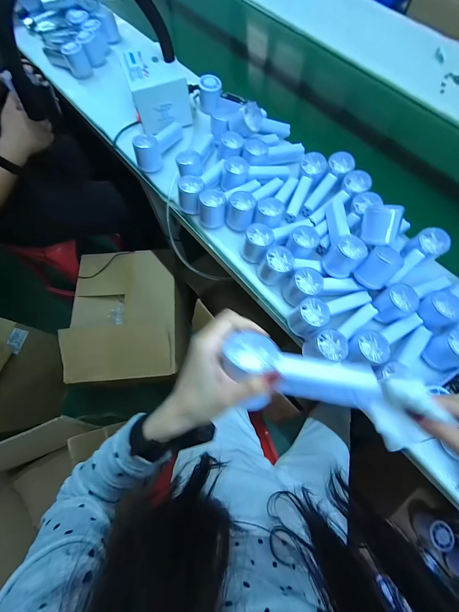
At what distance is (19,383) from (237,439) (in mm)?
786

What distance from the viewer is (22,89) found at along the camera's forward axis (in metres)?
0.501

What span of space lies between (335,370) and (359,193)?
41.3cm

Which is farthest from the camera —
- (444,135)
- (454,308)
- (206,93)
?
(444,135)

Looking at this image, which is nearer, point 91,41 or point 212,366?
point 212,366

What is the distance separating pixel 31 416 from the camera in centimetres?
85.3

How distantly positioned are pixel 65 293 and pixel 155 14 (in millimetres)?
1118

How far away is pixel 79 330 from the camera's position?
821 millimetres

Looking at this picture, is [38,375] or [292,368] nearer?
[292,368]

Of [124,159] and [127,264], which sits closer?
[124,159]

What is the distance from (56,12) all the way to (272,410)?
1.509 metres

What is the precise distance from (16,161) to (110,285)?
427 millimetres

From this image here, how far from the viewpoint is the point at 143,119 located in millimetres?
585

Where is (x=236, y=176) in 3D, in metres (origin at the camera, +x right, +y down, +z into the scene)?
(0.014, -0.282, 0.533)

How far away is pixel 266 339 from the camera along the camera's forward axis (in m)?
0.255

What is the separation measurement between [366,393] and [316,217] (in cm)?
38.4

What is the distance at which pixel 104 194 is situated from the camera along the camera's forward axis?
38.52 inches

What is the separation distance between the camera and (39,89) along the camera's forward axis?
519 mm

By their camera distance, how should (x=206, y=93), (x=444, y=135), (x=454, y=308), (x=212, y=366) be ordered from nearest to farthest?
(x=212, y=366), (x=454, y=308), (x=206, y=93), (x=444, y=135)

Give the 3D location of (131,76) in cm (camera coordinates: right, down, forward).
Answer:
(-22.0, -51.4, 54.8)

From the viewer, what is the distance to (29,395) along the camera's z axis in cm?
85.0

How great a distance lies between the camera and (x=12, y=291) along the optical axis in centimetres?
121.1

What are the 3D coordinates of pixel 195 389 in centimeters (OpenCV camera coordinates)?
(-3.3, 8.1, 23.7)
